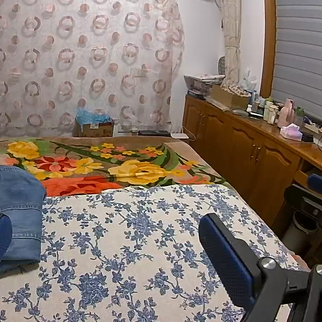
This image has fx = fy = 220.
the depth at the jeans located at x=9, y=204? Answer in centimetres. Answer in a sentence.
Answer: From the viewpoint of this photo, the jeans located at x=9, y=204 is 36.1cm away.
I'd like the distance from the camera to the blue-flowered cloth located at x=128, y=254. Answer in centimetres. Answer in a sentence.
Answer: The z-distance from the camera to the blue-flowered cloth located at x=128, y=254 is 37.6cm.
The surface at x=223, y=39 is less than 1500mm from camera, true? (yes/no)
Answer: no
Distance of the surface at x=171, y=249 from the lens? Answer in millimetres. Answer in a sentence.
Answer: Seen from the camera, the surface at x=171, y=249 lies at a depth of 405mm.
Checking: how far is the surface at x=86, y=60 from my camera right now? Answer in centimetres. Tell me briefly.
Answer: The depth of the surface at x=86, y=60 is 177.7cm.
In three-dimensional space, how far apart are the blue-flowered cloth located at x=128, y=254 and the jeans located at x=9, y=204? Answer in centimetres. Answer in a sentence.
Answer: A straight line from the blue-flowered cloth located at x=128, y=254 to the jeans located at x=9, y=204 would be 25.4cm long.
